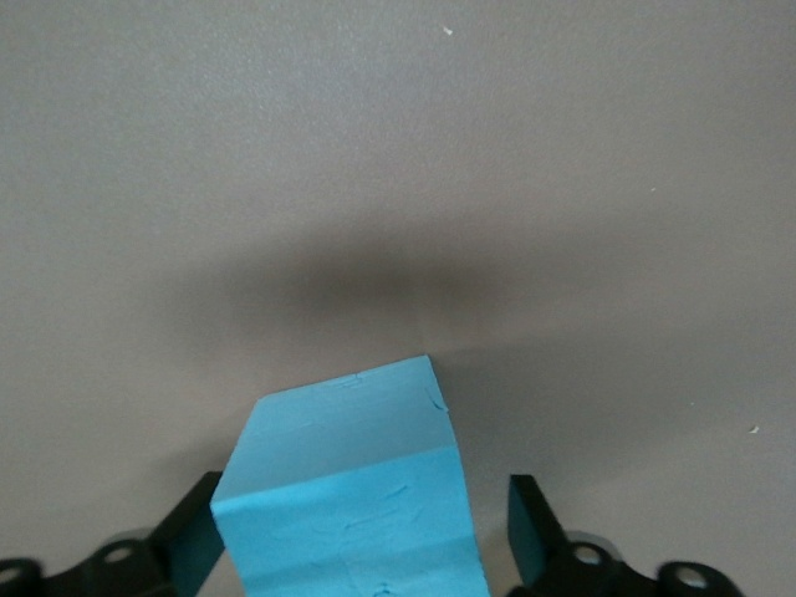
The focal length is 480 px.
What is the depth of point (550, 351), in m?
0.172
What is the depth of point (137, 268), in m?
0.154
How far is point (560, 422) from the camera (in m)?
0.180
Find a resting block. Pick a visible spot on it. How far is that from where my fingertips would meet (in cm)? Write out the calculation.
Where the fingertips would meet: pixel (371, 486), depth ≈ 16.4 cm
Resting block: pixel (341, 496), depth ≈ 11.4 cm
Ahead = object depth − fingertip depth = 11.4 − 16.4 = -5.0 cm
Right of the fingertips ≈ -0.4 cm
Down from the fingertips ≈ -1.6 cm
Straight-line distance = √(ahead² + right² + down²) = √((-5.0)² + (-0.4)² + (-1.6)²) = 5.3 cm
